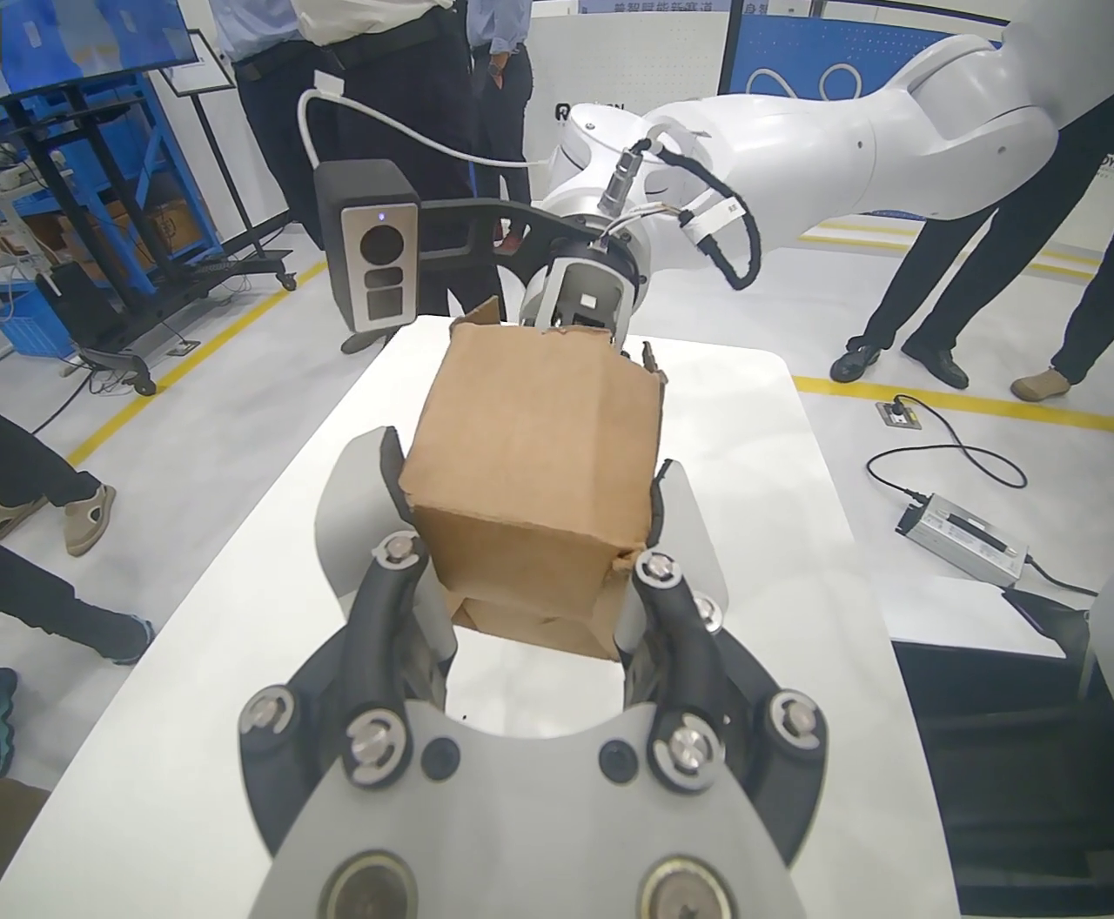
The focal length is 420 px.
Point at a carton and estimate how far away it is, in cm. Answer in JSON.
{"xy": [532, 469], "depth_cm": 11.2}
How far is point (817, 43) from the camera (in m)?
1.90
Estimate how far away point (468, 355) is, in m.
0.13
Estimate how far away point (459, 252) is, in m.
0.21
